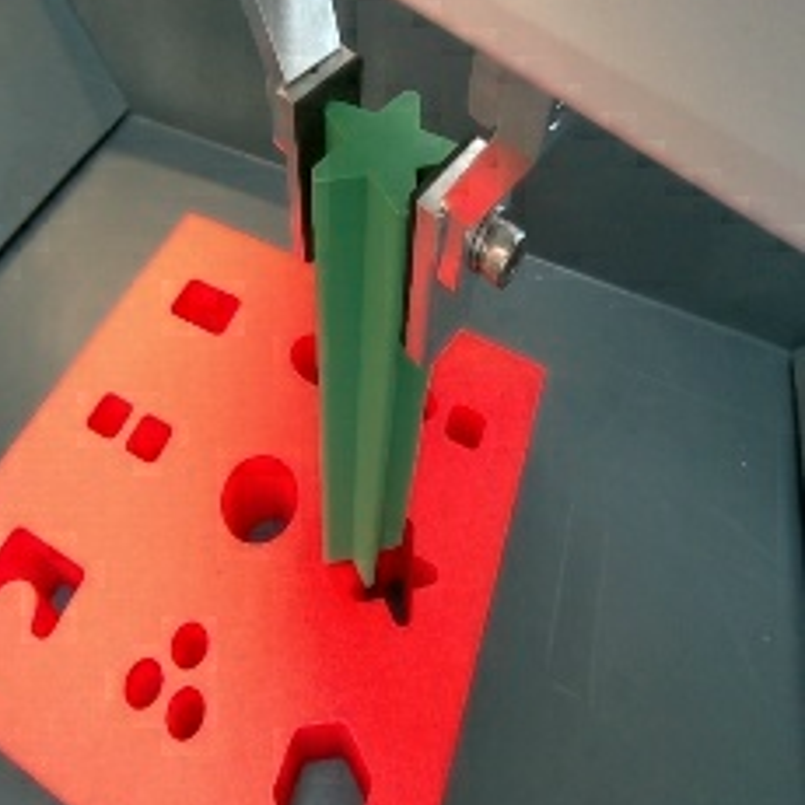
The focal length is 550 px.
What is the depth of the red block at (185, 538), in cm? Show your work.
Physical size ≈ 22.8 cm
Endpoints: (4, 459), (472, 665)
Size in pixels = sqrt((472 - 4)^2 + (665 - 459)^2) = 511 px
Depth = focal length * physical size / size in pixels = 550 * 22.8 / 511 = 24.5 cm
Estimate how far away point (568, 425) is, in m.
0.336
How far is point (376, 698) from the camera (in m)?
0.215
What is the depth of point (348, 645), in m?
0.224
